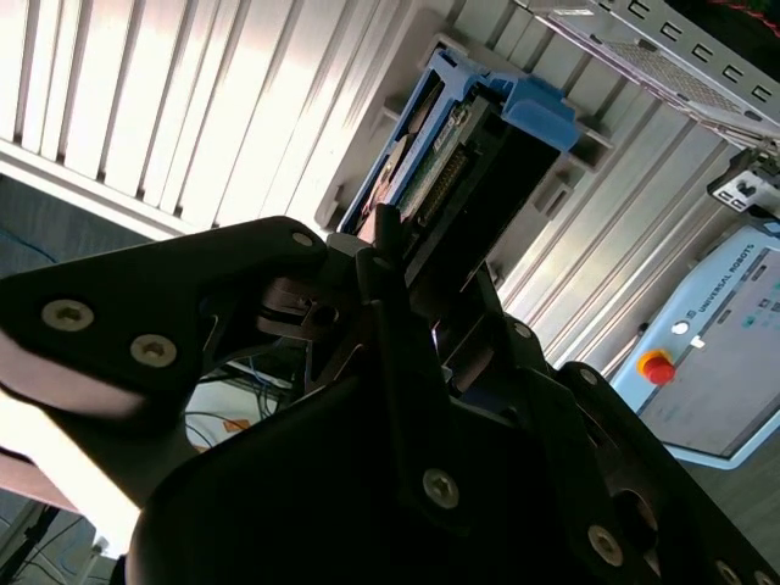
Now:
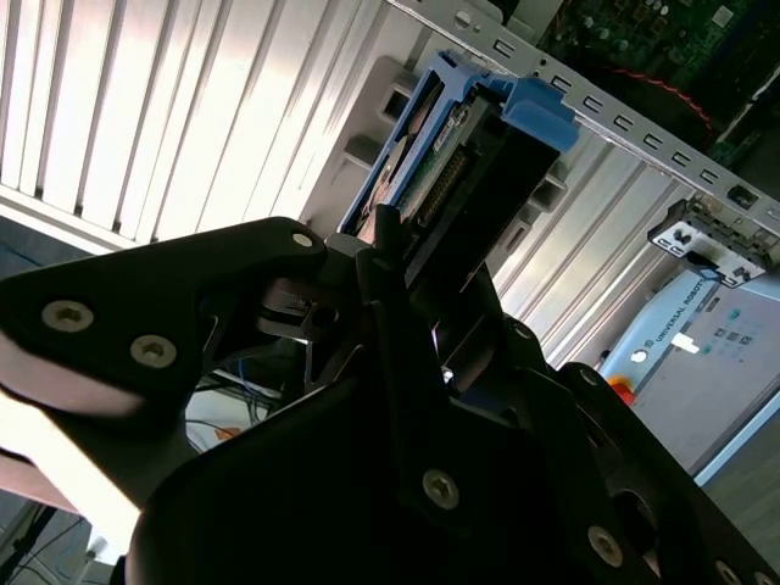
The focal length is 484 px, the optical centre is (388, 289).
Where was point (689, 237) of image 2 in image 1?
[753, 188]
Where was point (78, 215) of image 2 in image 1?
[101, 181]
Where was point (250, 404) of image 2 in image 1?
[259, 395]
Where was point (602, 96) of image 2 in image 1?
[682, 22]
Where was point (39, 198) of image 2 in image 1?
[61, 163]
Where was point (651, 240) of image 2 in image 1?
[710, 194]
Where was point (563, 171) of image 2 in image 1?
[607, 130]
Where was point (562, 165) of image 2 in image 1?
[605, 125]
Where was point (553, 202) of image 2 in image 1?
[599, 162]
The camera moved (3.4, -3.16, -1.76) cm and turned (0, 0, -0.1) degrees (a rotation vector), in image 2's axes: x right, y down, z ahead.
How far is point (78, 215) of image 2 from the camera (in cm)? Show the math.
Same point in image 1: (101, 181)
Lens distortion: small
With the camera's turn undone = (101, 181) rotated by (0, 0, 0.1) degrees = (101, 180)
Parallax in y = 180 - 215 = -35 px
Pixels from centre = 180 - 289 = -109 px
Depth = (focal length · move down - pixels from centre · move ahead) / parallax = (484 · (-3.16) - (-109) · (-1.76)) / (-35) = (-1529.44 - 191.84) / (-35) = -1721.28 / (-35) = 49.2 cm
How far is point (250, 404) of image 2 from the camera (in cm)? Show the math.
Same point in image 1: (259, 395)
Lens distortion: small
With the camera's turn undone = (259, 395) rotated by (0, 0, 0.1) degrees = (259, 395)
Parallax in x = 259 - 250 = 9 px, too small to triangulate
Depth by eye ≈ 152.8 cm
